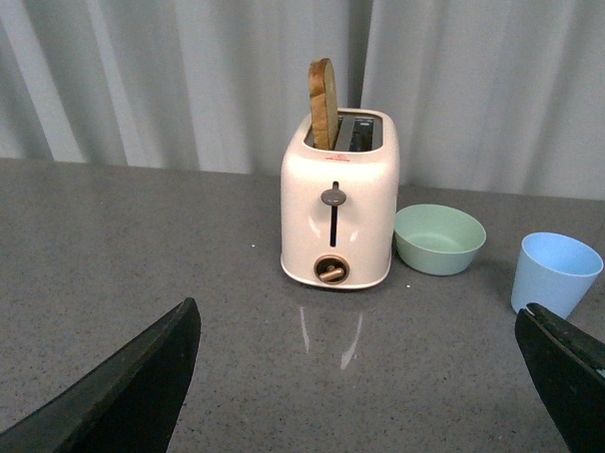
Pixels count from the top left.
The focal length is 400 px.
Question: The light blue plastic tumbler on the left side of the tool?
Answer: no

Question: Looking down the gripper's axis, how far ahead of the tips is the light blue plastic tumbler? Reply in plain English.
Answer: 0.247 metres or so.

